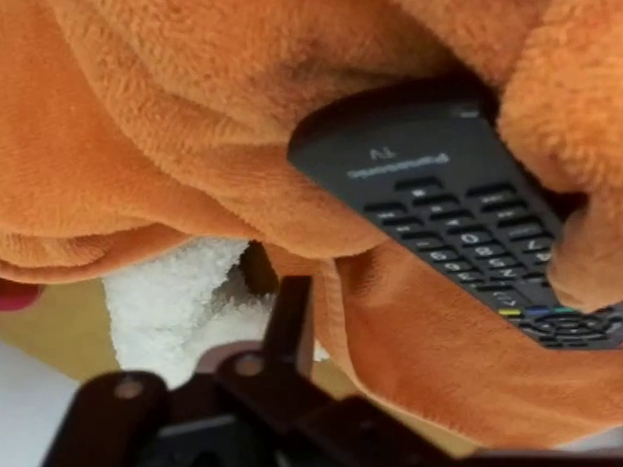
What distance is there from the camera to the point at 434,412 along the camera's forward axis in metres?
0.342

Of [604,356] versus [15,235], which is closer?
[15,235]

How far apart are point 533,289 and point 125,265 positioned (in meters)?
0.155

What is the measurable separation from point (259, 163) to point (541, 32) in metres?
0.087

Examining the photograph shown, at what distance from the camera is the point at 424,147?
0.466 feet

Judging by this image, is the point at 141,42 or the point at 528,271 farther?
the point at 528,271

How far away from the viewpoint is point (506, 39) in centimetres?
11.9

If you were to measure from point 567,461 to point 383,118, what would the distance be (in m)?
0.076

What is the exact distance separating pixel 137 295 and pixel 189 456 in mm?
184

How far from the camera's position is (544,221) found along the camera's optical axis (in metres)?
0.166

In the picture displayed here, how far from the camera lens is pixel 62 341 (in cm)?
50.2

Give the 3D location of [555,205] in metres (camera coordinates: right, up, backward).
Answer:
(0.059, 0.007, -0.158)

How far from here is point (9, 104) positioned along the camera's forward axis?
0.762 ft

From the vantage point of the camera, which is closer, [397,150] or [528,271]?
[397,150]

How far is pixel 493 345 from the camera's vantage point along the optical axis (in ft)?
1.074

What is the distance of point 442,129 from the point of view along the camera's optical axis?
13.5 centimetres

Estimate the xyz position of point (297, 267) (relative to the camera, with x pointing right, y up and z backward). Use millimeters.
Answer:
(-6, -15, -300)

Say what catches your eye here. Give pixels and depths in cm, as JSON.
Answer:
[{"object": "white fluffy cloth", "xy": [172, 306], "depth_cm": 29.5}, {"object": "remote", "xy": [447, 210], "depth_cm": 16.7}, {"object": "orange towel", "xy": [140, 69], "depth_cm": 16.2}]
